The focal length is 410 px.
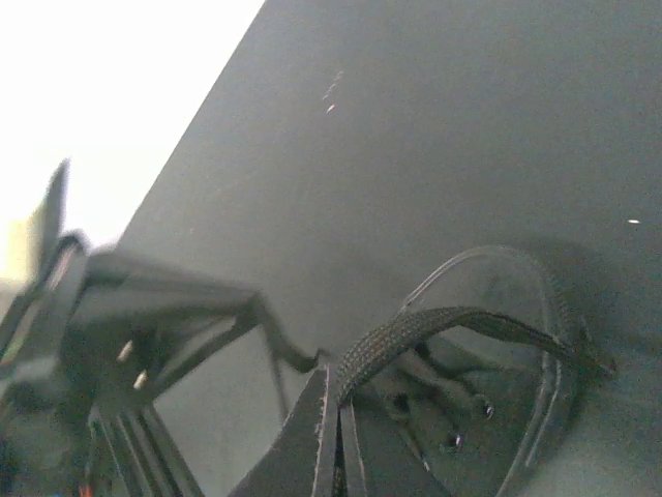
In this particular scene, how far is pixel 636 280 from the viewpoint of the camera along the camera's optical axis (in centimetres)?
17.8

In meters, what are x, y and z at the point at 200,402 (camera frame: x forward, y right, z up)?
(0.321, -0.101, -0.121)

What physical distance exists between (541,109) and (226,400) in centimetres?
29.1

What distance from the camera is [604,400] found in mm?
168

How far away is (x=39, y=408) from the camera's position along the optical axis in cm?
14.8

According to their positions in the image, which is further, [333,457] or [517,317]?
[517,317]

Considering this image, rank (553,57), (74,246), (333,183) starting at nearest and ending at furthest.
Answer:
(74,246) → (553,57) → (333,183)

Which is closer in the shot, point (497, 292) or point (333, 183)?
point (497, 292)

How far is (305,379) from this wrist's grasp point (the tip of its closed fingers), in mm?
179

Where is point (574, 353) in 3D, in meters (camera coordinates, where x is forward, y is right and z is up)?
(0.164, 0.101, -0.042)

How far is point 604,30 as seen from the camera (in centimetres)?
23.5

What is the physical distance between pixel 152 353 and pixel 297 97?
0.305 m

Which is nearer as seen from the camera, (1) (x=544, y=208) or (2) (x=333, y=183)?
(1) (x=544, y=208)

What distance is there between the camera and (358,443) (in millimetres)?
65

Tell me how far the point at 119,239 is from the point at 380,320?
44.9 centimetres

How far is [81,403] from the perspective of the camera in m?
0.171

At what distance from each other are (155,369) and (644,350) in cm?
21.8

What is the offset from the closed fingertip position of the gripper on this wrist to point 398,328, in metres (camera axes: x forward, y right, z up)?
(0.001, 0.014, 0.015)

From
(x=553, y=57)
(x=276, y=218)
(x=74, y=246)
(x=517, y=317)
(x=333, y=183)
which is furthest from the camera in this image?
(x=276, y=218)

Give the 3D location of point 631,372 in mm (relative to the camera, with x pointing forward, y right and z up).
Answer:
(166, 127, -51)

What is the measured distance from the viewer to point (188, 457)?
30.5cm

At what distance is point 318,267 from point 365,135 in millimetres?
115

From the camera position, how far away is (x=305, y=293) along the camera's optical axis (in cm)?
29.8

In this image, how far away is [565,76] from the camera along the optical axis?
23.9 centimetres

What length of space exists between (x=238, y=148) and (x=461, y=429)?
1.239 feet

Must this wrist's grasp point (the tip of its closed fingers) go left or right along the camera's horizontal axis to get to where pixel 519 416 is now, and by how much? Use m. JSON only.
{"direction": "right", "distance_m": 0.071}

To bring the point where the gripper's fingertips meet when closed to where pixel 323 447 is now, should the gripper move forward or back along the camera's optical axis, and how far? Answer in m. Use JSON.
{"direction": "back", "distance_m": 0.032}
